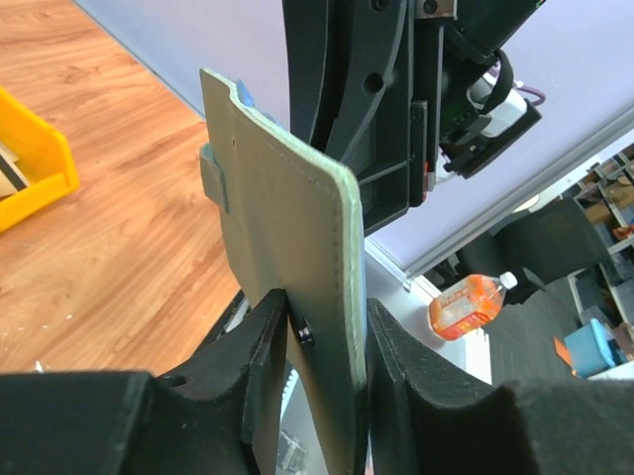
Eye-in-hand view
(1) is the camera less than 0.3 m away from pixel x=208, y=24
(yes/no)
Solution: no
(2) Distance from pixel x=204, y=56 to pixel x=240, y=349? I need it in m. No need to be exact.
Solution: ~0.91 m
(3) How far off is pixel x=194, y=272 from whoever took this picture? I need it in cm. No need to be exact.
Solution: ~63 cm
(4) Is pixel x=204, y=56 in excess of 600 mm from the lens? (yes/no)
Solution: yes
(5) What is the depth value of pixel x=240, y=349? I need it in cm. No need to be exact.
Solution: ~9 cm
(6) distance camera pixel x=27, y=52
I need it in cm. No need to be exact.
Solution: ~67 cm
